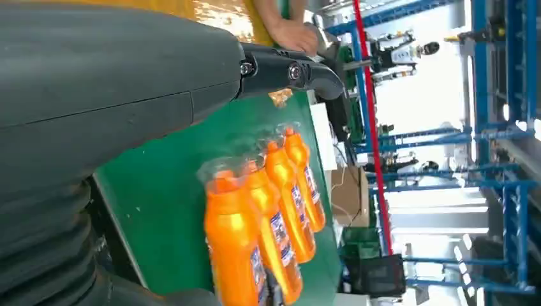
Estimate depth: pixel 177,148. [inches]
13.9 in.
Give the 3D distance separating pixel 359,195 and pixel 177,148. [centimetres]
85.9 cm.
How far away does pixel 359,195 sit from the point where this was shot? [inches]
41.8 in.
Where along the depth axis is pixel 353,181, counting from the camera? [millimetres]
1075 mm.
